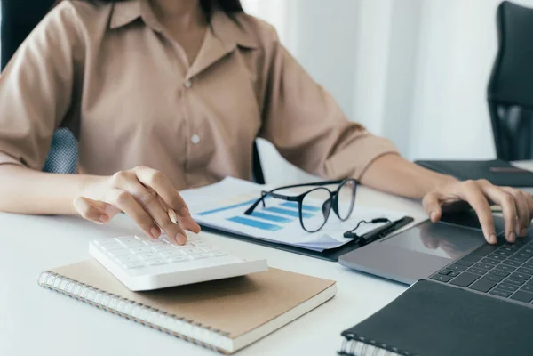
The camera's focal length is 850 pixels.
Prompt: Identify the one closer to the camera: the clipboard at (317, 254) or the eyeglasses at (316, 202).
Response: The clipboard.

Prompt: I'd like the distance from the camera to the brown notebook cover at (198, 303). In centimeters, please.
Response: About 68.5 centimeters.

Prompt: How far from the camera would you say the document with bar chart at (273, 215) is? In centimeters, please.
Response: About 94.7 centimeters.

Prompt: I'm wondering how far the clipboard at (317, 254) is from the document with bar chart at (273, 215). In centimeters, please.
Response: About 12.6 centimeters.

